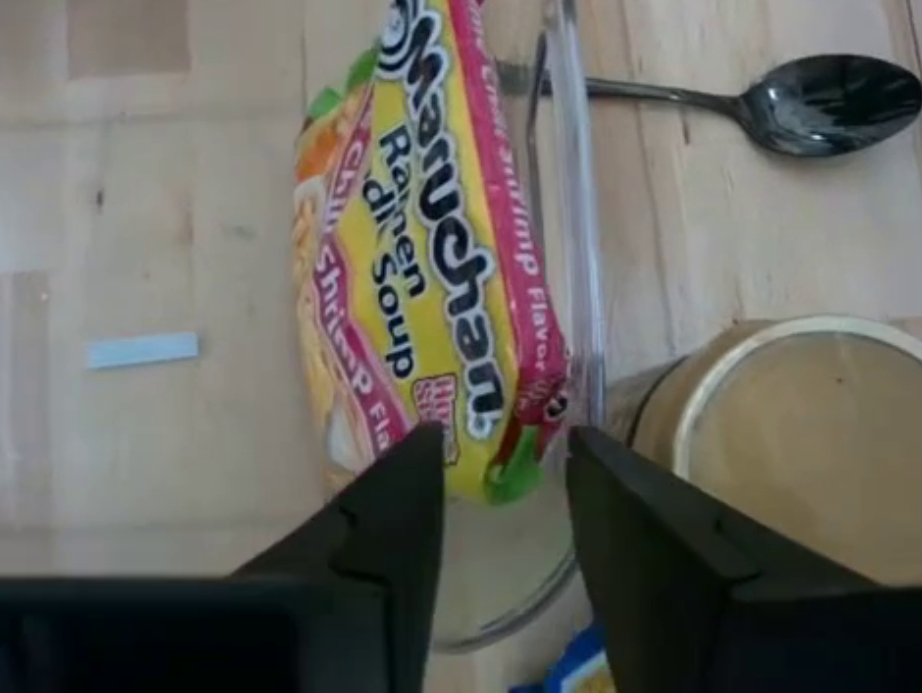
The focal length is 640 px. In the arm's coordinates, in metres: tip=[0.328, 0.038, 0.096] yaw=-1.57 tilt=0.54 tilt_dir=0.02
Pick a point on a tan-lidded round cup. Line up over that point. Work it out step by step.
Tan-lidded round cup: pixel (817, 419)
Going straight down, the gripper lands at: (504, 451)
Error right in the image: about 0.053 m
Error up in the image: about 0.006 m
Image right, in the arm's axes = (cos(yaw), sin(yaw)) = (cos(-1.57), sin(-1.57)) = (0.001, -1.000)
Image up, in the arm's axes = (-sin(yaw), cos(yaw)) = (1.000, 0.001)
Move = error right * image right + error up * image up = 0.053 * (0.001, -1.000) + 0.006 * (1.000, 0.001) = (0.006, -0.053) m
Target = tip + move = (0.328, 0.038) + (0.006, -0.053) = (0.334, -0.015) m
Distance to move = sqrt(0.006^2 + (-0.053)^2) = 0.053 m
Lined up already (within 0.02 m)? 0.053 >= 0.02, so no
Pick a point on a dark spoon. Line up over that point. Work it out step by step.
Dark spoon: pixel (830, 103)
Going straight down, the gripper lands at: (504, 451)
Error right in the image: about 0.117 m
Error up in the image: about 0.118 m
Image right, in the arm's axes = (cos(yaw), sin(yaw)) = (cos(-1.57), sin(-1.57)) = (0.001, -1.000)
Image up, in the arm's axes = (-sin(yaw), cos(yaw)) = (1.000, 0.001)
Move = error right * image right + error up * image up = 0.117 * (0.001, -1.000) + 0.118 * (1.000, 0.001) = (0.118, -0.117) m
Target = tip + move = (0.328, 0.038) + (0.118, -0.117) = (0.446, -0.079) m
Distance to move = sqrt(0.118^2 + (-0.117)^2) = 0.166 m
Lined up already (within 0.02 m)? 0.166 >= 0.02, so no
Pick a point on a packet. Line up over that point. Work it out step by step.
Packet: pixel (434, 346)
Going straight down, the gripper lands at: (504, 451)
Error right in the image: about -0.014 m
Error up in the image: about 0.021 m
Image right, in the arm's axes = (cos(yaw), sin(yaw)) = (cos(-1.57), sin(-1.57)) = (0.001, -1.000)
Image up, in the arm's axes = (-sin(yaw), cos(yaw)) = (1.000, 0.001)
Move = error right * image right + error up * image up = -0.014 * (0.001, -1.000) + 0.021 * (1.000, 0.001) = (0.021, 0.014) m
Target = tip + move = (0.328, 0.038) + (0.021, 0.014) = (0.349, 0.052) m
Distance to move = sqrt(0.021^2 + 0.014^2) = 0.025 m
Lined up already (within 0.02 m)? 0.025 >= 0.02, so no
